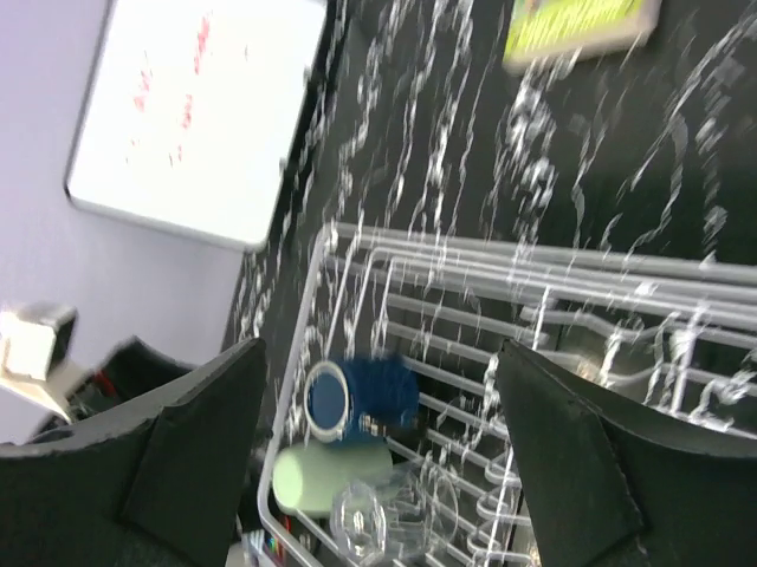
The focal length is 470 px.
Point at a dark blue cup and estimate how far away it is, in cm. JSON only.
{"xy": [361, 398], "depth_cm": 42.0}
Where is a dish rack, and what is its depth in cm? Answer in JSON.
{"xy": [658, 330], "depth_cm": 35.0}
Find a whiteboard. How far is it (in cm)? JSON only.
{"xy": [191, 118], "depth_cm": 68.4}
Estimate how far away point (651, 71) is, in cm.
38.5
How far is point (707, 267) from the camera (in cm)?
33.4
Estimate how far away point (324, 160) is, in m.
0.692
